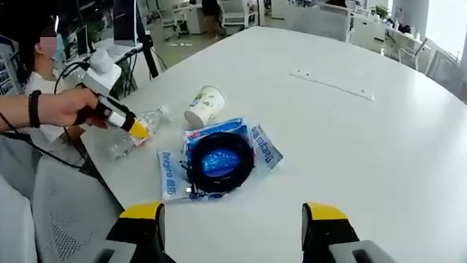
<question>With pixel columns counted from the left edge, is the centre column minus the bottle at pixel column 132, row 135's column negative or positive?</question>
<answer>positive</answer>
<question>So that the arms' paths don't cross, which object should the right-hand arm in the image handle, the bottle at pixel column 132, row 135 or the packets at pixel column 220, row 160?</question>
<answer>the packets</answer>
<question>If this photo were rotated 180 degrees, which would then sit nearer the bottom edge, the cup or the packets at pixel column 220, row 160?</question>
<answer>the cup</answer>
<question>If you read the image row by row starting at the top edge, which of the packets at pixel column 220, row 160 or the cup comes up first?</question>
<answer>the cup</answer>
